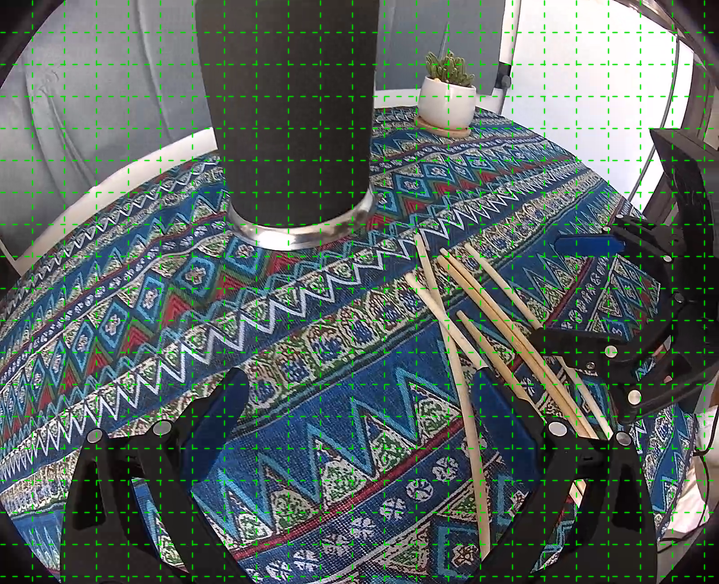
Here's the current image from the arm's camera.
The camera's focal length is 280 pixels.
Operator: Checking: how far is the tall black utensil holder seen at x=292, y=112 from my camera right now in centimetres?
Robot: 11.1
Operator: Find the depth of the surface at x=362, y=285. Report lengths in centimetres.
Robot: 15.5
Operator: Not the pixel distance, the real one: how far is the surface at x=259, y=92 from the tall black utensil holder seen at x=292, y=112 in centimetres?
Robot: 2.0
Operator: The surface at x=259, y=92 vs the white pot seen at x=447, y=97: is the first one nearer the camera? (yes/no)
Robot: Yes.
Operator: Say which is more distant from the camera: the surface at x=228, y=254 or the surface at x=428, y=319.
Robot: surface at x=228, y=254
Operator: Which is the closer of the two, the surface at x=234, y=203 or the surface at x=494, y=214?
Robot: surface at x=234, y=203
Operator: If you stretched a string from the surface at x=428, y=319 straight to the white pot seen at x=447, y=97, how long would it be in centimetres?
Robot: 29.9
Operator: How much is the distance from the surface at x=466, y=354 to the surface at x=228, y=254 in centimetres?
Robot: 15.7
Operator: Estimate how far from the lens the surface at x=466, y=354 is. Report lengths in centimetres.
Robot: 13.0
